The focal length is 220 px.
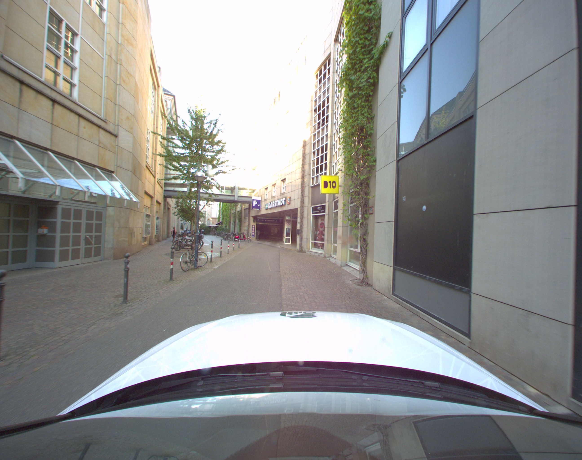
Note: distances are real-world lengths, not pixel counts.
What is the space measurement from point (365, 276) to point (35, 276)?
9.70m

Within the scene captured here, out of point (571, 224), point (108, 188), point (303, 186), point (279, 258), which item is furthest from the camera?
point (303, 186)

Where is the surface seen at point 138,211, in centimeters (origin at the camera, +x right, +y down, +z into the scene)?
(-902, -96, 1252)

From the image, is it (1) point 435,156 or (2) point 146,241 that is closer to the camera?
(1) point 435,156

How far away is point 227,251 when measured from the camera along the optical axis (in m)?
16.0

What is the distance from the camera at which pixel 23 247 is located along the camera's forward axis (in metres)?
7.44

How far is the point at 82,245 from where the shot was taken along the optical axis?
8.56 meters

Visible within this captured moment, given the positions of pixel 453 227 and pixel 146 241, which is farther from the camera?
pixel 146 241

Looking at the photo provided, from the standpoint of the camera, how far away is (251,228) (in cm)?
2923

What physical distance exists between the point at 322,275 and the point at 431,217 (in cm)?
442

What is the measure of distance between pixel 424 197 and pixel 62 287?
28.3 feet

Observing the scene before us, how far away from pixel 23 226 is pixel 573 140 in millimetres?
12969

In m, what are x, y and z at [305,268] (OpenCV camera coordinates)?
(0.40, 1.56, 8.57)

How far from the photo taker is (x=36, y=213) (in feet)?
24.8

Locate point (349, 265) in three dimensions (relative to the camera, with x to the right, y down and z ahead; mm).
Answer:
(2251, 1519, 9015)

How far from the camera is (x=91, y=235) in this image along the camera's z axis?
29.3 ft

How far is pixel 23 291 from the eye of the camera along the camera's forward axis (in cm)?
511

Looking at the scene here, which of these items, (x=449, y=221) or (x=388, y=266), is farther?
(x=388, y=266)

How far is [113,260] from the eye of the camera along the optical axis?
9.54 meters

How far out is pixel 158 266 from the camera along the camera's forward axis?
8.81 meters

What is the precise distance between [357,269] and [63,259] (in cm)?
1065

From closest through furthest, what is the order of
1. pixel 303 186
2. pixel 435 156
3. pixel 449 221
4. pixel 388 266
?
1. pixel 449 221
2. pixel 435 156
3. pixel 388 266
4. pixel 303 186

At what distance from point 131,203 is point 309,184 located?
10381 millimetres
